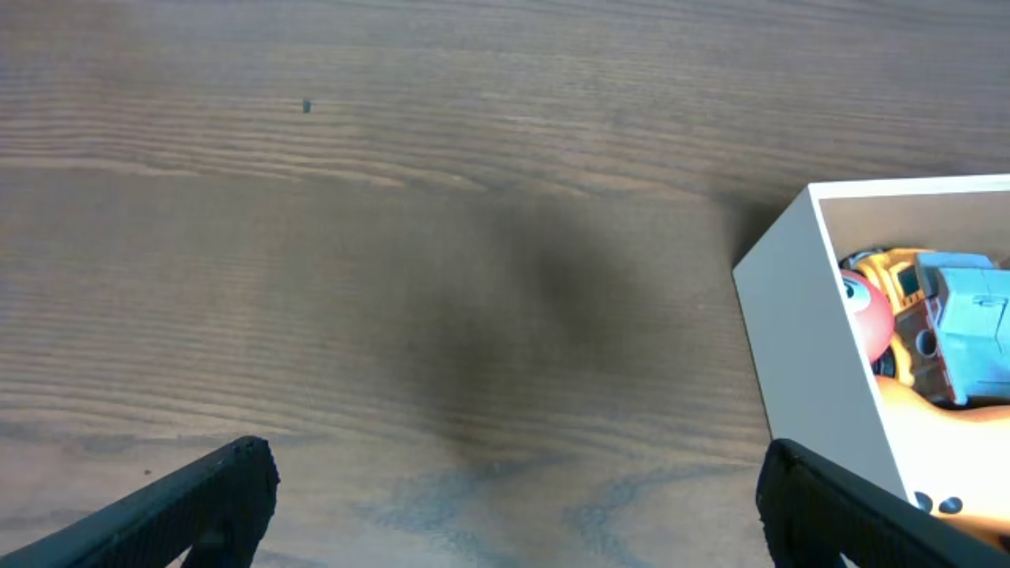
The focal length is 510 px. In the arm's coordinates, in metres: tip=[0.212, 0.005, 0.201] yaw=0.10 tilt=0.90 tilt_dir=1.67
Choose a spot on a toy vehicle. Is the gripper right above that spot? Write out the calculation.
Toy vehicle: pixel (944, 289)
Where the gripper would land: (505, 507)
Gap right in the image ≈ 0.221 m
Gap up in the image ≈ 0.098 m
Image right, in the arm's axes = (cos(yaw), sin(yaw)) = (cos(0.10), sin(0.10)) = (0.995, 0.100)
Image up, in the arm's axes = (-sin(yaw), cos(yaw)) = (-0.100, 0.995)
Move = gap right · image right + gap up · image up = 0.221 · (0.995, 0.100) + 0.098 · (-0.100, 0.995) = (0.210, 0.120) m
Target = tip + move = (0.212, 0.005) + (0.210, 0.120) = (0.422, 0.125) m
Distance to move = √(0.210² + 0.120²) = 0.242 m
Lined up (within 0.02 m)? 0.242 ≥ 0.02, so no
